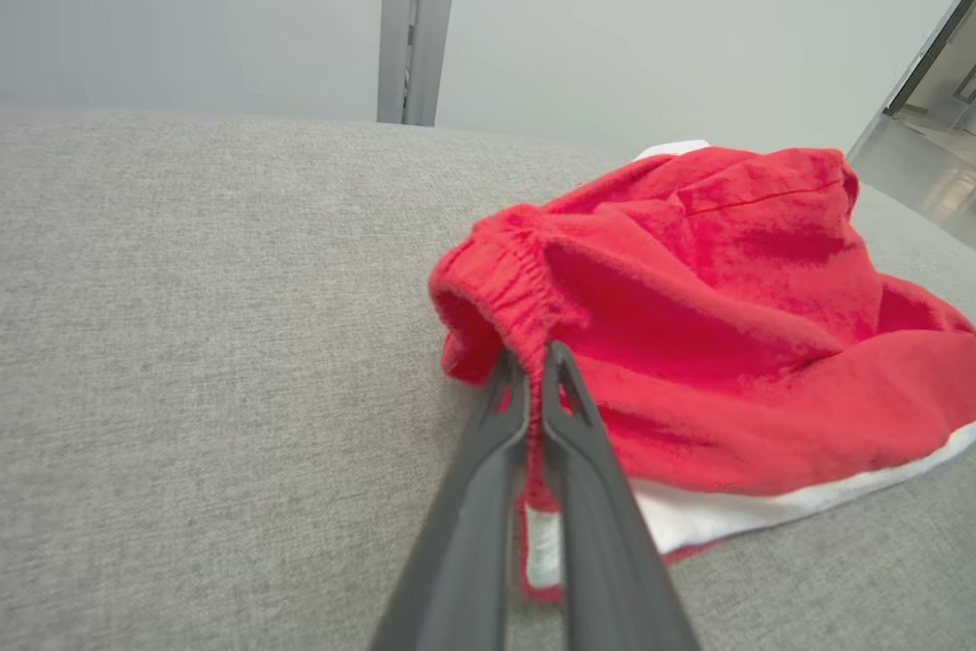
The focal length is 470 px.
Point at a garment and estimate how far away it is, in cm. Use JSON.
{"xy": [791, 381], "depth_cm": 18.4}
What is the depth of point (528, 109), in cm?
65.0
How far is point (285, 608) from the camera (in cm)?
10.6
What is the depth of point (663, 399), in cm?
15.3
